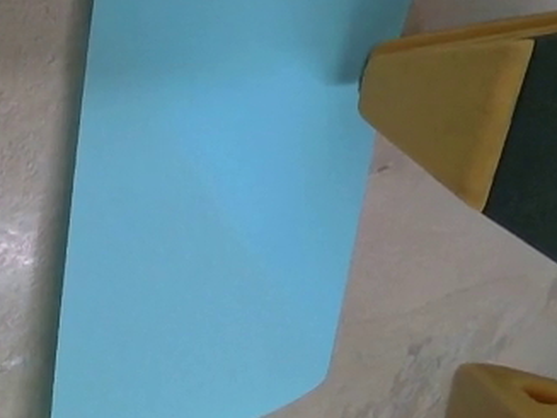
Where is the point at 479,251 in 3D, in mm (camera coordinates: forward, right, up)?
(277, 78, -16)

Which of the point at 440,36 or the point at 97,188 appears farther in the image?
the point at 440,36

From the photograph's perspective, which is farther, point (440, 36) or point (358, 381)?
point (358, 381)

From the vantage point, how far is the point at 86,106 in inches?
4.61

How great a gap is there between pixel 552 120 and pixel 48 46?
9.6cm

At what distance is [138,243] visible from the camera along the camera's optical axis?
139 mm

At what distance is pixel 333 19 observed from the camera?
16.0 centimetres

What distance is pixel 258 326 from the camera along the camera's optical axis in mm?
183

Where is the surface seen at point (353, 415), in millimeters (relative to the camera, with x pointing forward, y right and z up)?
(245, 25, -72)

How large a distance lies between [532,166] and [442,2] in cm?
7.5

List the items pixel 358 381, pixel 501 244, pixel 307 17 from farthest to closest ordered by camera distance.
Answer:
pixel 501 244, pixel 358 381, pixel 307 17

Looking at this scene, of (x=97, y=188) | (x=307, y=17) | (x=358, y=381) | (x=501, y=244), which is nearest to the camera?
(x=97, y=188)

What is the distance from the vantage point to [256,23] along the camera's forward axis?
5.57 inches

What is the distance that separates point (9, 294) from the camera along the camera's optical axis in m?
0.119

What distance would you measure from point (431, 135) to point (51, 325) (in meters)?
0.089

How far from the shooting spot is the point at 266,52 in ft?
0.482

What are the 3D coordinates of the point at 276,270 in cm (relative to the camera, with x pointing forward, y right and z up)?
(18.1, -0.1, -1.6)

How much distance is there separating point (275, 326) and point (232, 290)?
1.02 inches

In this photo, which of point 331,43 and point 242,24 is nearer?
point 242,24

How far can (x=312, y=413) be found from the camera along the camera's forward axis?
0.732 feet

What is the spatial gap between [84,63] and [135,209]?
0.112 ft

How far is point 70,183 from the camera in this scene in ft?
0.396

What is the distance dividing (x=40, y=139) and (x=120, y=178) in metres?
0.021
